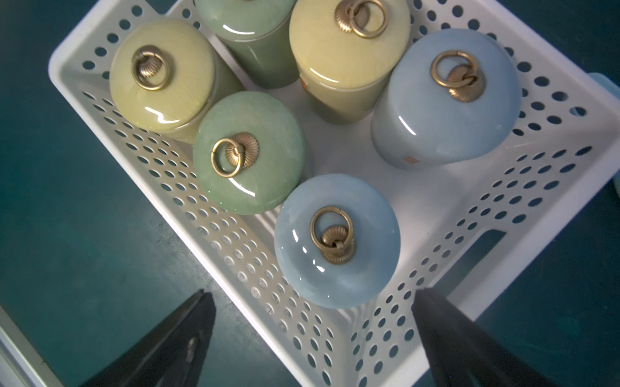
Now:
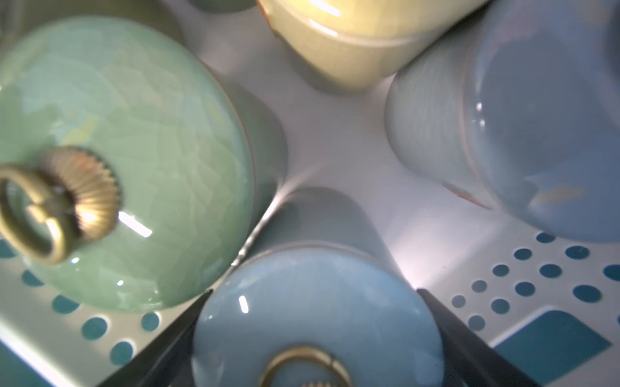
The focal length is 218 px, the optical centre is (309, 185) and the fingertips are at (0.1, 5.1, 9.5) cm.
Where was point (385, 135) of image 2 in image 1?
[372, 144]
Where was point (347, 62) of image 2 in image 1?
[345, 102]
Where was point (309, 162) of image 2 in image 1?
[329, 164]
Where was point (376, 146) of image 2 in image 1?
[369, 153]
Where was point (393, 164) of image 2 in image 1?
[381, 163]
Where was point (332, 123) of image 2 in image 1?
[340, 140]
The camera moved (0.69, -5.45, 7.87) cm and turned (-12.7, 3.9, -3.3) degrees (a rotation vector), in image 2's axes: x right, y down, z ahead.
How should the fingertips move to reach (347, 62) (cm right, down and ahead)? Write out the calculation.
Same point in image 1: (345, 102)
Lens distortion: small, but non-square pixels can throw off triangulation
Estimated depth ≈ 7.6 cm
Right of the camera ≈ 1.3 cm
Down from the camera ≈ -4.0 cm
Offset = (right, down, depth) - fingertips = (1.3, -4.0, 7.6) - (0.1, 5.1, 9.5) = (1.2, -9.1, -1.9) cm
Between the fingers? no
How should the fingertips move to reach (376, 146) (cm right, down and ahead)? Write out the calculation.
Same point in image 1: (369, 153)
Lens distortion: small
Corrected for the turn = (369, 153) rotated by (12.7, -3.9, 3.3) degrees = (359, 105)
Shift in y = 105 - 146 = -41 px
Pixels from centre = 105 - 185 = -80 px
Depth = (focal length × move down - pixels from centre × move ahead) / shift = (218 × (-5.45) - (-80) × 7.87) / (-41) = (-1188.1 - (-629.6)) / (-41) = -558.5 / (-41) = 13.6 cm
Right of the camera ≈ 4.2 cm
Down from the camera ≈ -2.3 cm
Offset = (right, down, depth) - fingertips = (4.2, -2.3, 13.6) - (0.1, 5.1, 9.5) = (4.1, -7.4, 4.1) cm
Between the fingers? no
